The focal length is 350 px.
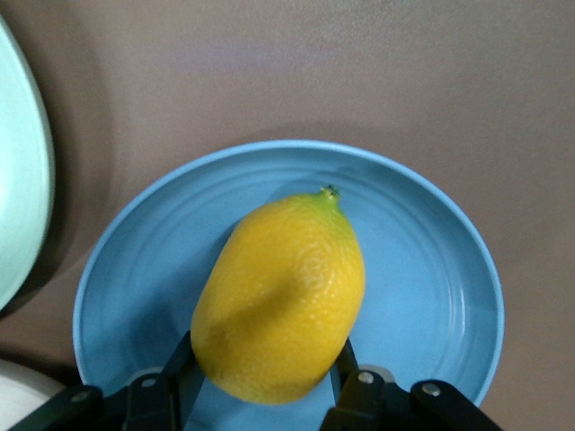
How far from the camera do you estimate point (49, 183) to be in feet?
0.455

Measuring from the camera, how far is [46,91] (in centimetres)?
15.0

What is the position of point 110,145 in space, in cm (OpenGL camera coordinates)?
(-8.2, 3.3, -15.7)

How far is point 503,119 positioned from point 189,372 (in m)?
0.174

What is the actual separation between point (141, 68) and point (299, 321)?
0.123 meters

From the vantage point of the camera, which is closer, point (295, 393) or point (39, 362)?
point (295, 393)

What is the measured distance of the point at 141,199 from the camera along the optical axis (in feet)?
0.471

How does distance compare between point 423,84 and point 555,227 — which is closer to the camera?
point 423,84

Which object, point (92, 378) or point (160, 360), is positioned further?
point (160, 360)

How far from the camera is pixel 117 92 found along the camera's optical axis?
151mm

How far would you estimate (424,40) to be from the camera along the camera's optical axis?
147 mm

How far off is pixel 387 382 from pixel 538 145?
0.131m

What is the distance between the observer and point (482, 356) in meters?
0.170

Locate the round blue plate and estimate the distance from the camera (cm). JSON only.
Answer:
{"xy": [431, 270], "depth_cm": 17.0}

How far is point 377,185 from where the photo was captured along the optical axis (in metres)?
0.152

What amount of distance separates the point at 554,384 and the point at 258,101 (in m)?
0.236

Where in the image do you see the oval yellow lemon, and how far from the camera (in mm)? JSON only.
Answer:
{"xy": [280, 297], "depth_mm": 119}

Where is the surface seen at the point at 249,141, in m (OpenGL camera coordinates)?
(-0.018, 0.034, -0.159)

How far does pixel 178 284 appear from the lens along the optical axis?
0.176 meters
